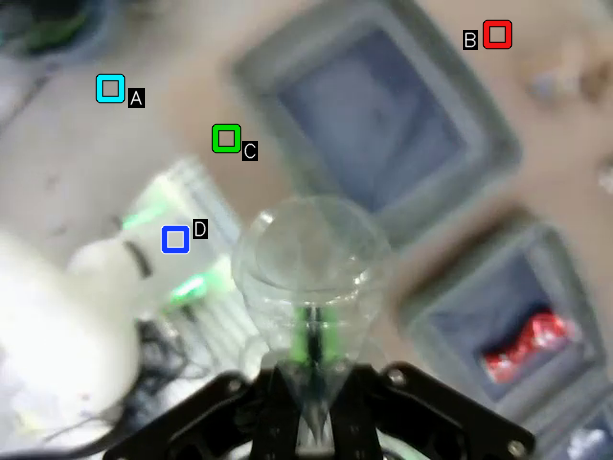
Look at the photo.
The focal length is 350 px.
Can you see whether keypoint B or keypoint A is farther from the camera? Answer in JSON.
{"value": "keypoint A"}

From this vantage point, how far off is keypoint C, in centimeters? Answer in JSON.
{"value_cm": 43.9}

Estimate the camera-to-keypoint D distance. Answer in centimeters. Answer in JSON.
{"value_cm": 53.5}

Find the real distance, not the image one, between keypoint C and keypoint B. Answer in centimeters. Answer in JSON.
{"value_cm": 39.8}

